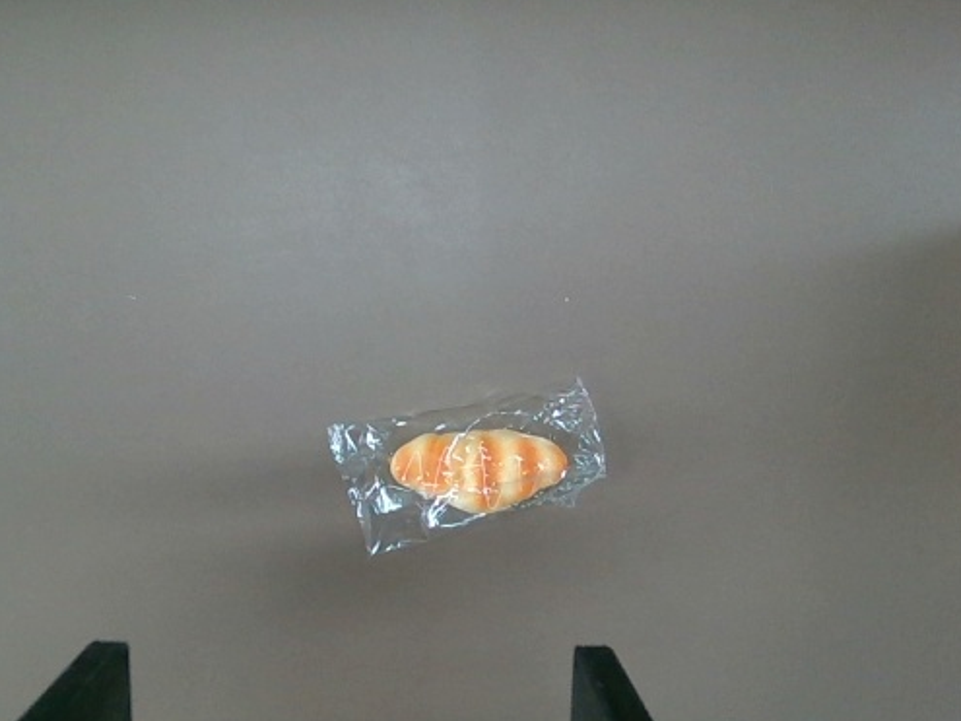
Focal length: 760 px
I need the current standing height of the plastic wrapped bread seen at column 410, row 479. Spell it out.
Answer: three centimetres
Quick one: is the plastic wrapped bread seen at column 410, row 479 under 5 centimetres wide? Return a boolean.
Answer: false
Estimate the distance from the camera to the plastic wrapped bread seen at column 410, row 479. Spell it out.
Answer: fifty-eight centimetres
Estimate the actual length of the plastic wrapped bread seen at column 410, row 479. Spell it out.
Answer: twenty centimetres
